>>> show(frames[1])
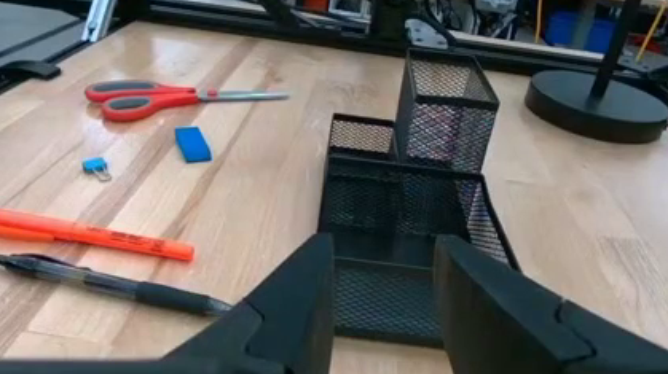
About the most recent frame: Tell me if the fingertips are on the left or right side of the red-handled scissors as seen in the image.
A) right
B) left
A
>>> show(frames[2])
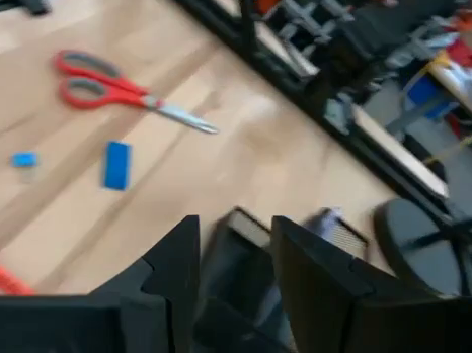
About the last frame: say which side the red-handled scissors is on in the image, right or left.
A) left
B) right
A
